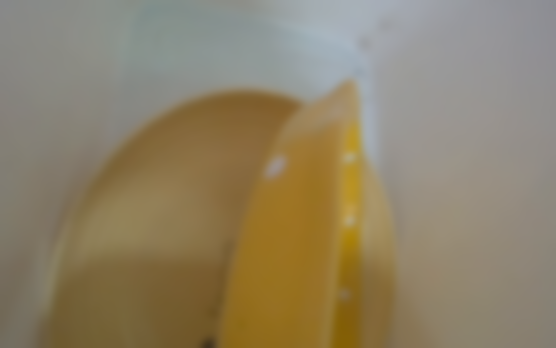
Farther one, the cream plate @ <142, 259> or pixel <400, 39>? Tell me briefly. Pixel <400, 39> is more distant.
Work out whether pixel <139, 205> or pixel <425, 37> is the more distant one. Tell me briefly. The farther one is pixel <425, 37>.
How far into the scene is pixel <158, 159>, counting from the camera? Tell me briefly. 17.3cm from the camera.
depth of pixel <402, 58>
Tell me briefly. About 23.2cm.
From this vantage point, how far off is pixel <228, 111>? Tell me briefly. Maybe 18.5cm.
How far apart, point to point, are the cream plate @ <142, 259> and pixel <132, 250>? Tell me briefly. They're about 0.7cm apart.
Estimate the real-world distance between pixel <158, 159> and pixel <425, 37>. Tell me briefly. About 17.5cm.
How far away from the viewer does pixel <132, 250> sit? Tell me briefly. It's roughly 17.1cm from the lens.
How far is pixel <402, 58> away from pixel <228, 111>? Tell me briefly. I get 12.6cm.
